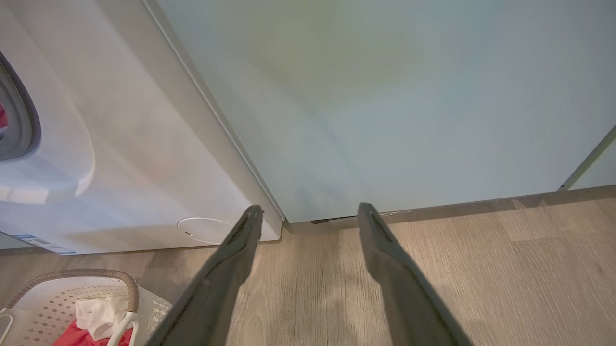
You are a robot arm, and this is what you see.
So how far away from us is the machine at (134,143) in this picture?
around 246 millimetres
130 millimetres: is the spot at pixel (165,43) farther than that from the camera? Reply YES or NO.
YES
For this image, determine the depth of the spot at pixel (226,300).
around 67 millimetres
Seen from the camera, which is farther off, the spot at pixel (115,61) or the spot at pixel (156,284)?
the spot at pixel (156,284)
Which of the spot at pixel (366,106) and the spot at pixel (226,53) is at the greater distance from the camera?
the spot at pixel (366,106)
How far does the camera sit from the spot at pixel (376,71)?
around 191 millimetres
